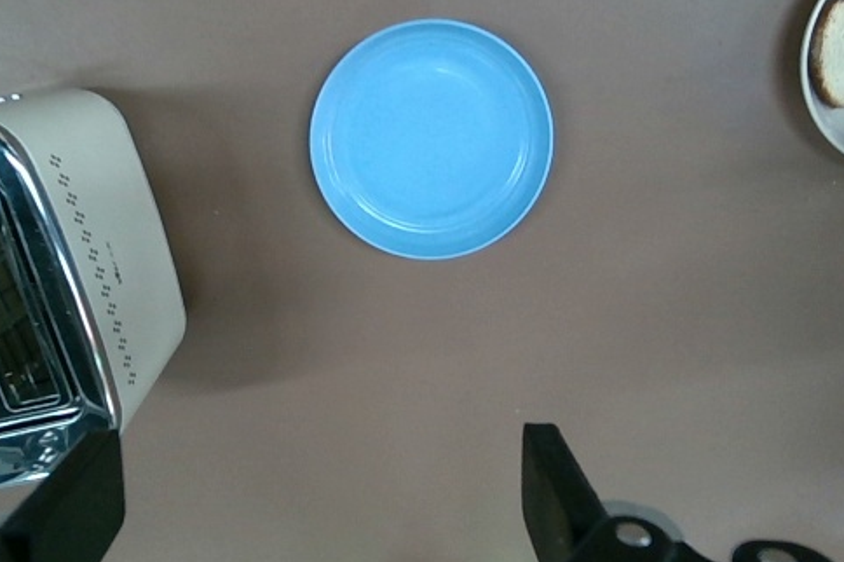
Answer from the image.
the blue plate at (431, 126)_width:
198 millimeters.
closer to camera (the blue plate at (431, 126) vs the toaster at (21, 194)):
The toaster.
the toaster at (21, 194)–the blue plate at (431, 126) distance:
311 millimeters.
